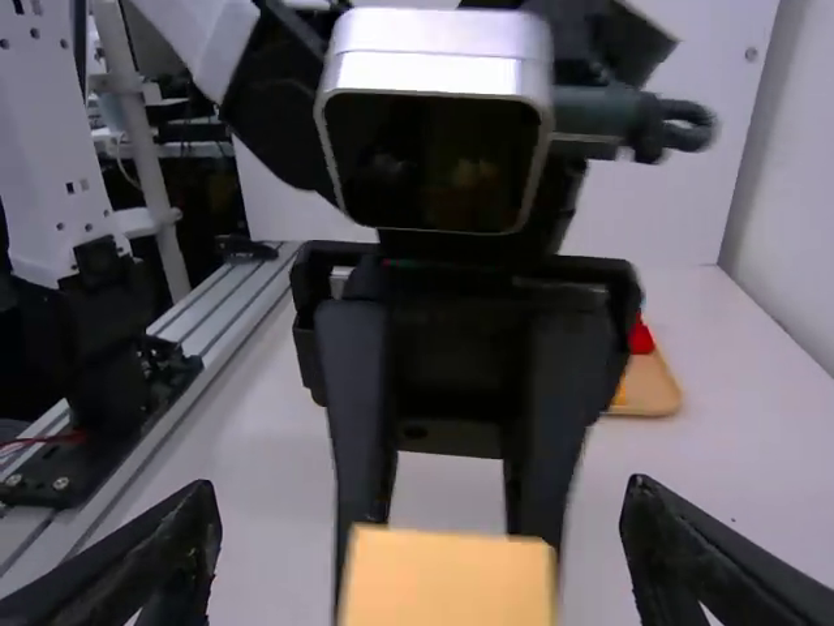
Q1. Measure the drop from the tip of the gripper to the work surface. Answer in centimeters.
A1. 25.5 cm.

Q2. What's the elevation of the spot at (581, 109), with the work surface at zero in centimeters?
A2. 31.8 cm.

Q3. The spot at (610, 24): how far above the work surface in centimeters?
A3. 33.5 cm.

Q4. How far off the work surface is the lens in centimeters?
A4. 33.0 cm.

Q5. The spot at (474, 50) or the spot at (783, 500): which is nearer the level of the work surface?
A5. The spot at (783, 500).

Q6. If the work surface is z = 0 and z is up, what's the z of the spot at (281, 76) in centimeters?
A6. 32.2 cm.

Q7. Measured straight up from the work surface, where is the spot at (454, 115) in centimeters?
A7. 31.8 cm.

